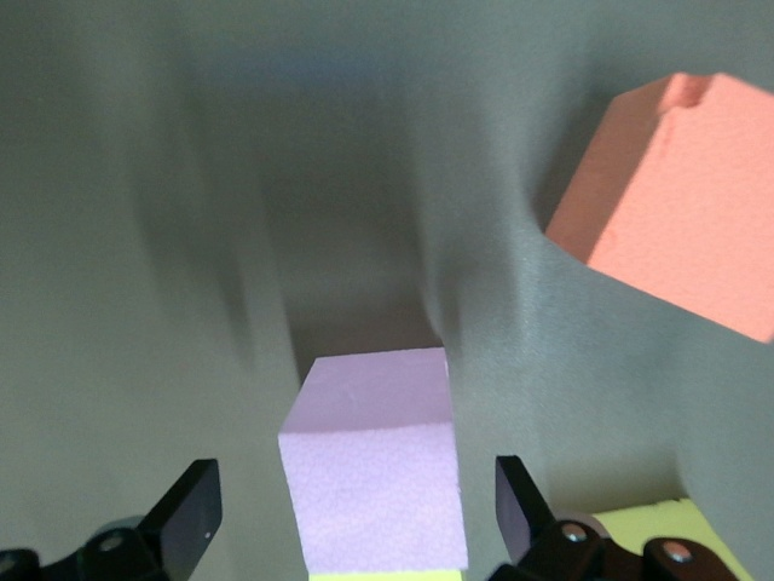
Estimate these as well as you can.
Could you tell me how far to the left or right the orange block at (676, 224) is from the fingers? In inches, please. right by 3.6 inches
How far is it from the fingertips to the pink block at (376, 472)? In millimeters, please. 15 millimeters
